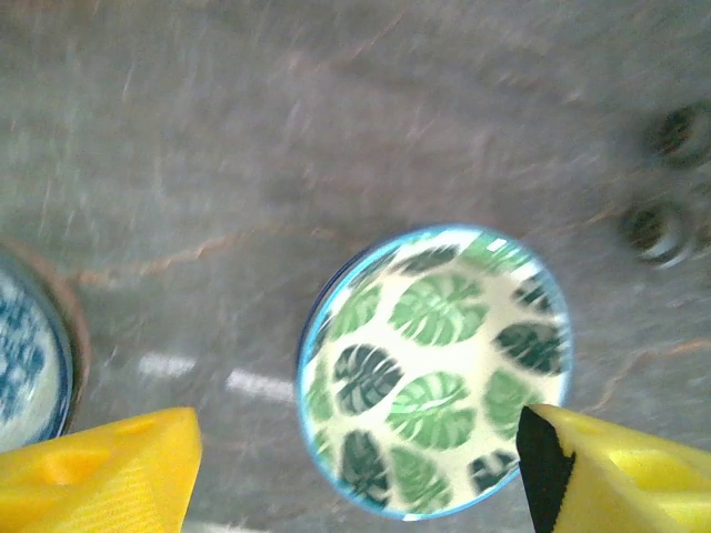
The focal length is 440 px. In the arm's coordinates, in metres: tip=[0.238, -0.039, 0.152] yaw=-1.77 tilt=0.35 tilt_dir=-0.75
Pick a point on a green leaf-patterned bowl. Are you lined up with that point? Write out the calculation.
Green leaf-patterned bowl: pixel (434, 368)
Spot straight below the gripper: (321, 333)
Gap right in the image ≈ 0.064 m
Gap up in the image ≈ -0.038 m
Image right, in the arm's axes = (cos(yaw), sin(yaw)) = (cos(-1.77), sin(-1.77)) = (-0.198, -0.980)
Image up, in the arm's axes = (-sin(yaw), cos(yaw)) = (0.980, -0.198)
Move = gap right × image right + gap up × image up = 0.064 × (-0.198, -0.980) + (-0.038) × (0.980, -0.198) = (-0.050, -0.055) m
Goal = tip + move = (0.238, -0.039) + (-0.050, -0.055) = (0.188, -0.094) m
Distance to move = √((-0.050)² + (-0.055)²) = 0.074 m
Lined up (within 0.02 m)? 0.074 ≥ 0.02, so no
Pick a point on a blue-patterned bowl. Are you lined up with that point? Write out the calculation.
Blue-patterned bowl: pixel (28, 333)
Spot straight below the gripper: (321, 333)
Gap right in the image ≈ -0.124 m
Gap up in the image ≈ -0.006 m
Image right, in the arm's axes = (cos(yaw), sin(yaw)) = (cos(-1.77), sin(-1.77)) = (-0.198, -0.980)
Image up, in the arm's axes = (-sin(yaw), cos(yaw)) = (0.980, -0.198)
Move = gap right × image right + gap up × image up = -0.124 × (-0.198, -0.980) + (-0.006) × (0.980, -0.198) = (0.019, 0.123) m
Goal = tip + move = (0.238, -0.039) + (0.019, 0.123) = (0.257, 0.084) m
Distance to move = √(0.019² + 0.123²) = 0.124 m
Lined up (within 0.02 m)? 0.124 ≥ 0.02, so no
